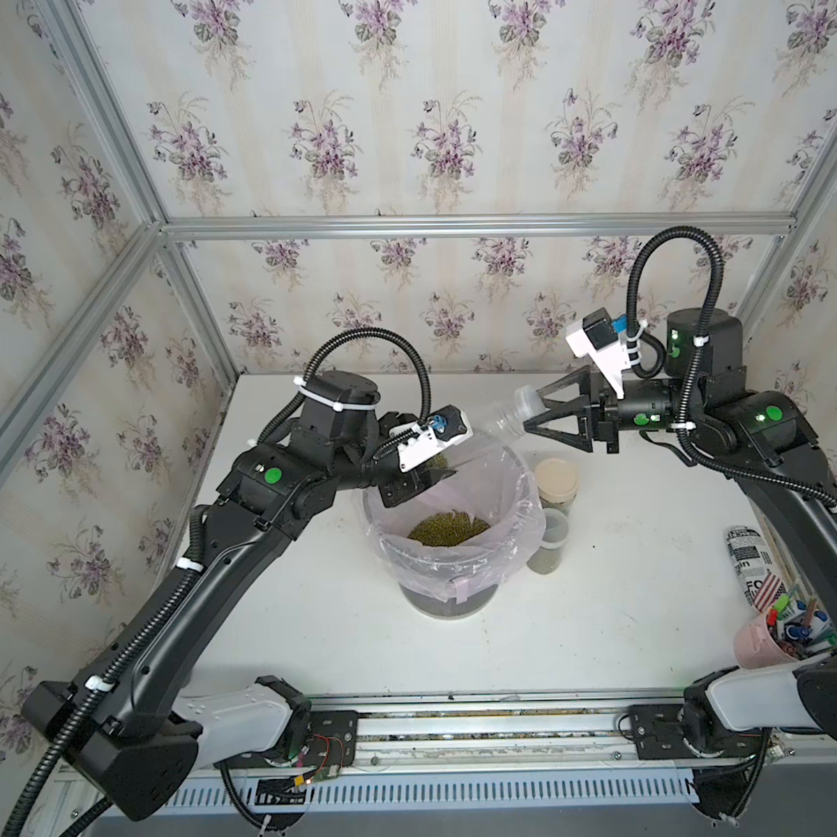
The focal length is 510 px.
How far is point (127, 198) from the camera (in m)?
0.879
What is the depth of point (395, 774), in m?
0.720
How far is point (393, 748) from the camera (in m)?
0.740
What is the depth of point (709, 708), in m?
0.655
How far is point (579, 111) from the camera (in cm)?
85.9
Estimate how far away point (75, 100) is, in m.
0.768
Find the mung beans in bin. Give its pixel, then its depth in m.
(445, 529), 0.933 m
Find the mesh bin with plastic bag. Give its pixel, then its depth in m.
(450, 545), 0.661 m
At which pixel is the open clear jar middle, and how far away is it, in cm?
(545, 561), 90.3 cm
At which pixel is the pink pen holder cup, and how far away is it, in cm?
(755, 645), 76.3 cm
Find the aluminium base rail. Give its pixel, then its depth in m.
(506, 755), 0.738 m
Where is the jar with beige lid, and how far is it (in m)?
(558, 487), 0.856 m
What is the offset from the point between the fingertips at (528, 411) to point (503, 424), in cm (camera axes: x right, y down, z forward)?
-3.1, 1.6, -1.5
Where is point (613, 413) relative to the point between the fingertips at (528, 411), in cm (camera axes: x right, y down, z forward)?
7.8, 0.5, -7.8
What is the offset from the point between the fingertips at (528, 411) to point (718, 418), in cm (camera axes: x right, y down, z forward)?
16.4, 1.0, -12.6
